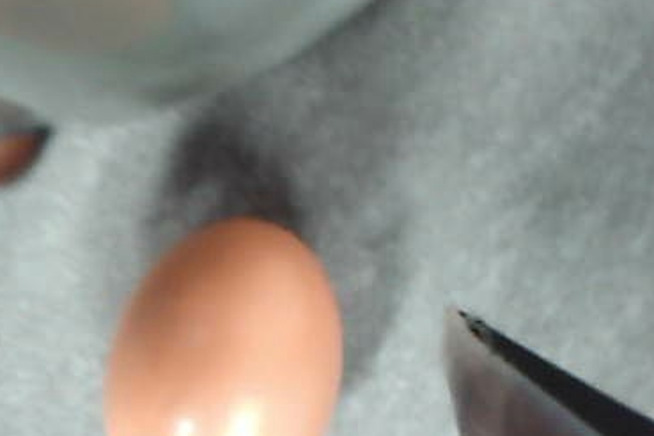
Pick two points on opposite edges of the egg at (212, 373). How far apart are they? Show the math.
True size ~ 4.2 cm
Opposite edges: (114, 344), (334, 411)
Apparent size = sqrt((334 - 114)**2 + (411 - 344)**2) = 230 px
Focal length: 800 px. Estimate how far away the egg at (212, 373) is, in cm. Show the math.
Depth = focal length * true size / apparent size = 800 * 4.2 / 230 = 14.6 cm
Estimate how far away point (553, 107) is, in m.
0.158
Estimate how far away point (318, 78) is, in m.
0.163
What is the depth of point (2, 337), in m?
0.177
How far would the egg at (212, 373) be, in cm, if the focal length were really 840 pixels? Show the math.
Depth = focal length * true size / apparent size = 840 * 4.2 / 230 = 15.3 cm
